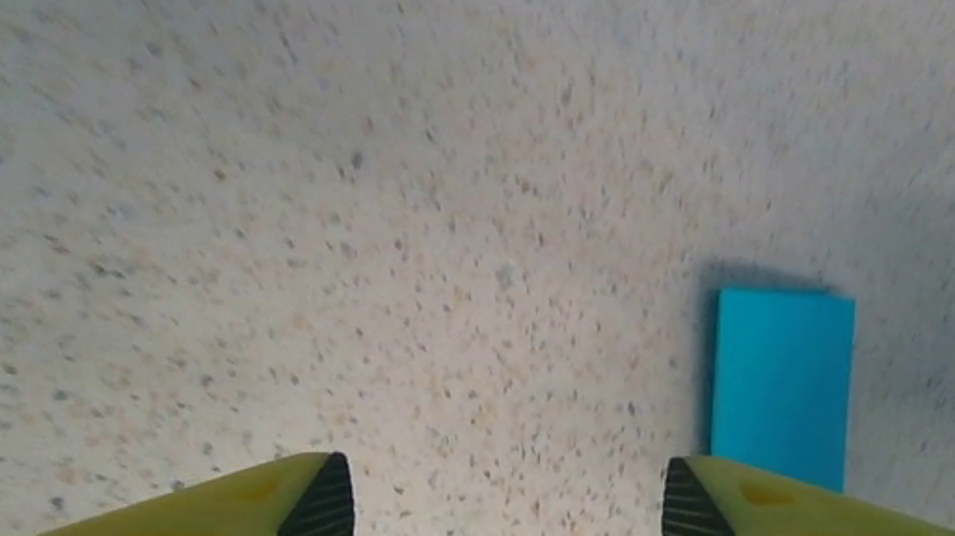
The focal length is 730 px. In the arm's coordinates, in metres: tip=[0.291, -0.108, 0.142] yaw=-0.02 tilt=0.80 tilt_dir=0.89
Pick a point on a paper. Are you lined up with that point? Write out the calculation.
Paper: pixel (780, 382)
Going straight down, the gripper lands at: (263, 395)
Gap right in the image ≈ 0.198 m
Gap up in the image ≈ -0.004 m
Image right, in the arm's axes = (cos(yaw), sin(yaw)) = (cos(-0.02), sin(-0.02)) = (1.000, -0.020)
Image up, in the arm's axes = (-sin(yaw), cos(yaw)) = (0.020, 1.000)
Move = gap right × image right + gap up × image up = 0.198 × (1.000, -0.020) + (-0.004) × (0.020, 1.000) = (0.198, -0.008) m
Target = tip + move = (0.291, -0.108) + (0.198, -0.008) = (0.489, -0.116) m
Distance to move = √(0.198² + (-0.008)²) = 0.198 m
Lined up (within 0.02 m)? 0.198 ≥ 0.02, so no
